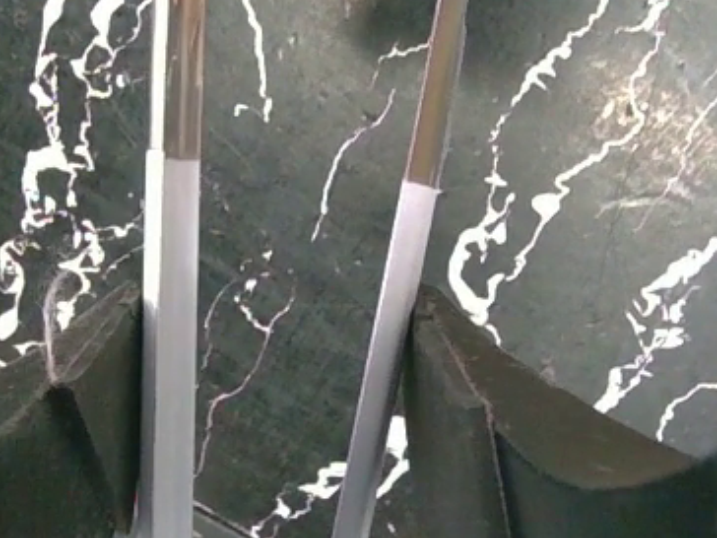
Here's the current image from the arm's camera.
Report the depth value at the spot at (454,261).
247 millimetres
Is distance camera to the spot at (343,278) smaller than 100 millimetres? Reply YES or NO.
NO
Tell me the distance from the camera to the spot at (138,424).
128 millimetres
Of the spot at (452,420) and the spot at (327,477), which one is farther from the camera?
the spot at (327,477)
Work out how far the spot at (280,501) is from the camera's viewpoint.
316 millimetres
distance the spot at (452,420) and the spot at (138,424)
54 millimetres
The spot at (603,371) — depth?
257 millimetres
